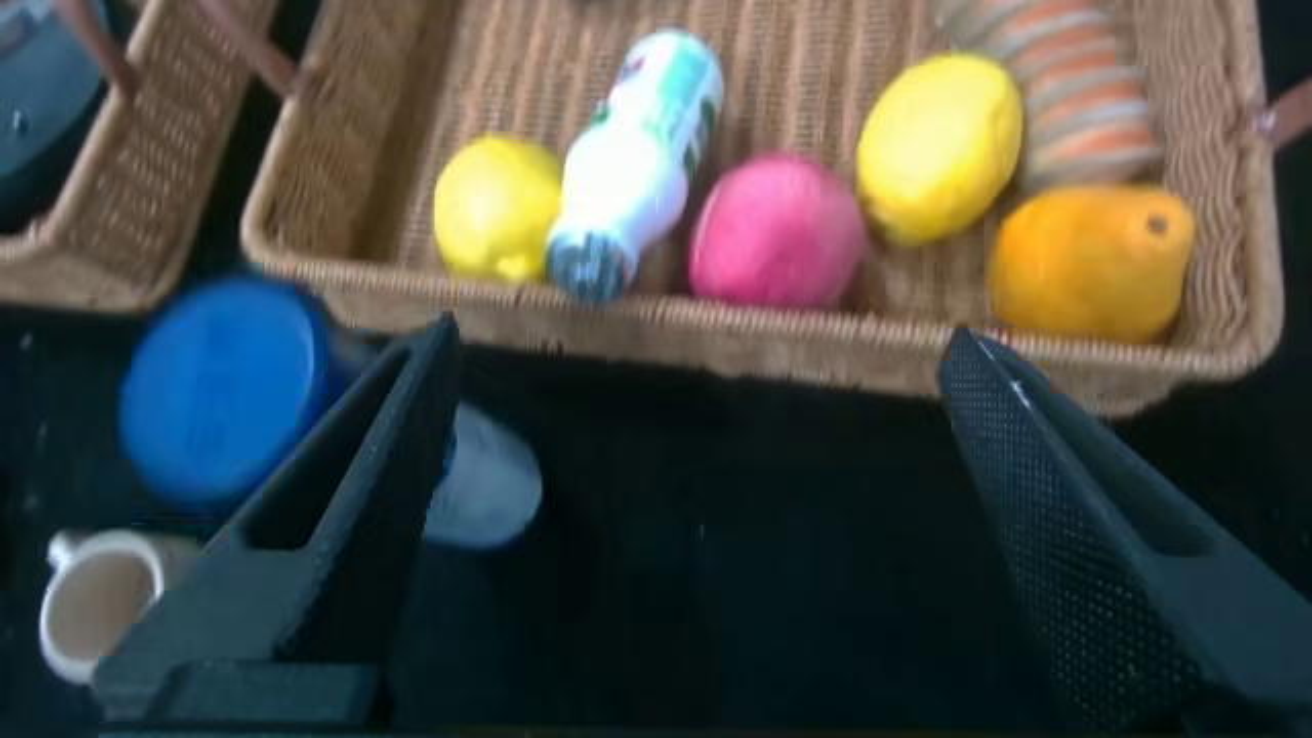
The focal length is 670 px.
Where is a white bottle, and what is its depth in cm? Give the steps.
Pixel: (636, 156)
Endpoints: (576, 141), (687, 187)
Size in the image = sqrt((687 - 576)**2 + (187 - 141)**2) = 120 px
Physical size ~ 4.8 cm
Distance = focal length * physical size / size in the image = 670 * 4.8 / 120 = 26.8 cm
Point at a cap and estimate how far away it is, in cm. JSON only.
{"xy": [234, 382], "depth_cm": 16.2}
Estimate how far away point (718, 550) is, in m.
0.286
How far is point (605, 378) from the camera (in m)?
0.316
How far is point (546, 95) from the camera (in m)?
0.361
